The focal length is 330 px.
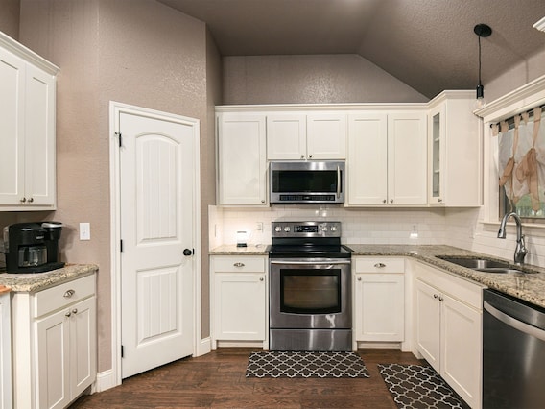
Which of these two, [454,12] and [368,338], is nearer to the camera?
[454,12]

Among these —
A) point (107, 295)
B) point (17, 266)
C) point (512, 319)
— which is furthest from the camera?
point (107, 295)

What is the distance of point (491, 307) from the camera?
72.1 inches

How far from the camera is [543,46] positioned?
7.38 feet

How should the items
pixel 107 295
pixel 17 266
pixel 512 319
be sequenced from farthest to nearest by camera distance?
pixel 107 295 → pixel 17 266 → pixel 512 319

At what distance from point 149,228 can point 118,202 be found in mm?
317

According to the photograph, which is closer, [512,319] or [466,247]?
[512,319]

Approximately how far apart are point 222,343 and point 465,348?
84.5 inches

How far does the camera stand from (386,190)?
3.41 metres

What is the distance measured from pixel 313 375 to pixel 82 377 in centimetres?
172

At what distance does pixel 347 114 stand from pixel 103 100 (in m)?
2.27

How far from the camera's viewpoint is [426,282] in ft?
9.08

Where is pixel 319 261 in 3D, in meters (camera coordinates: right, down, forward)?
(0.45, 0.55, 3.10)

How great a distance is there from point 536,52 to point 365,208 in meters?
2.02

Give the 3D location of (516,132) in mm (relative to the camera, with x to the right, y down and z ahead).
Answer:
(1940, -575, 2517)

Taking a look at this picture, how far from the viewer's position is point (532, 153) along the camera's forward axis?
2333 millimetres

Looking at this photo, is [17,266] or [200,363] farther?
[200,363]

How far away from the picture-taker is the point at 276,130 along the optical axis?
346cm

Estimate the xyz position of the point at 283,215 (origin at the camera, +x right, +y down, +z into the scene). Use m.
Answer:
(0.13, 0.13, 3.78)

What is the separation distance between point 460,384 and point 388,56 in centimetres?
310

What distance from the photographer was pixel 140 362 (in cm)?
270

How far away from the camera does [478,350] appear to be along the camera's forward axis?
1.98 metres

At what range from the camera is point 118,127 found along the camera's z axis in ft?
8.50
